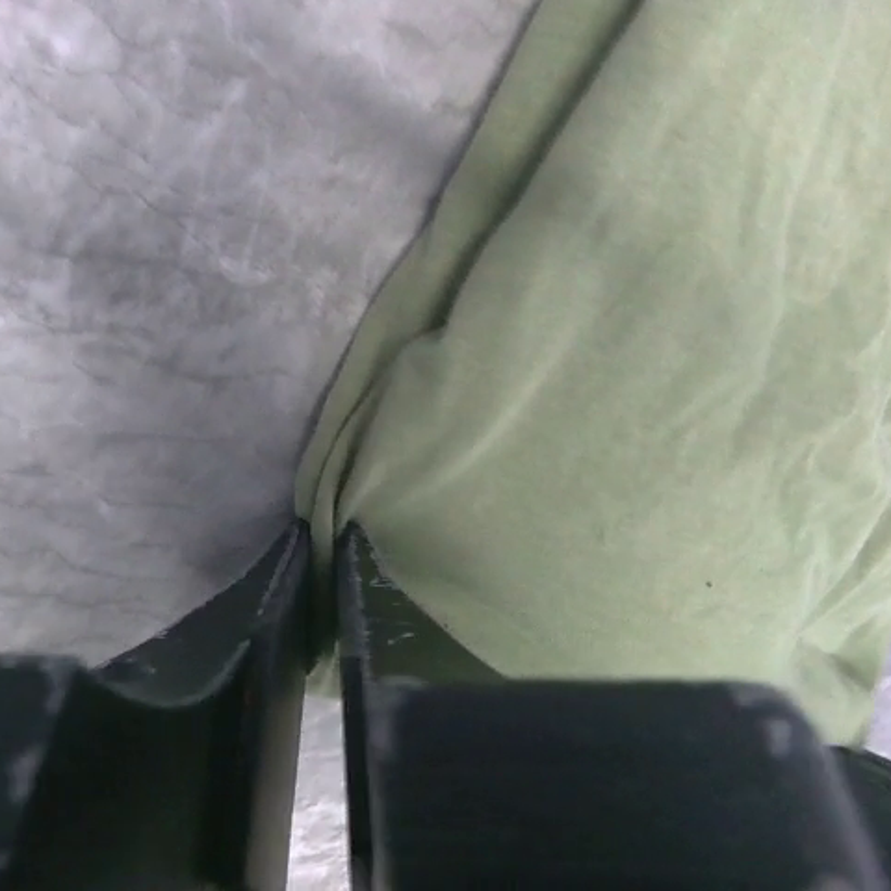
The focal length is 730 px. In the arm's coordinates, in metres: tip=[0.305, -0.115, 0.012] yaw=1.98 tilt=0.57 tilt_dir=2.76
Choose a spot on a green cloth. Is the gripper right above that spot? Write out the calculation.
Green cloth: pixel (633, 353)
Spot straight below the gripper: (315, 525)
Offset right in the image ≈ 0.068 m
Offset up in the image ≈ 0.033 m
Image right, in the arm's axes = (cos(yaw), sin(yaw)) = (cos(1.98), sin(1.98)) = (-0.398, 0.917)
Image up, in the arm's axes = (-sin(yaw), cos(yaw)) = (-0.917, -0.398)
Move = offset right × image right + offset up × image up = 0.068 × (-0.398, 0.917) + 0.033 × (-0.917, -0.398) = (-0.057, 0.049) m
Target = tip + move = (0.305, -0.115) + (-0.057, 0.049) = (0.248, -0.066) m
Length of the move = √((-0.057)² + 0.049²) = 0.075 m
Lined up (within 0.02 m)? 0.075 ≥ 0.02, so no
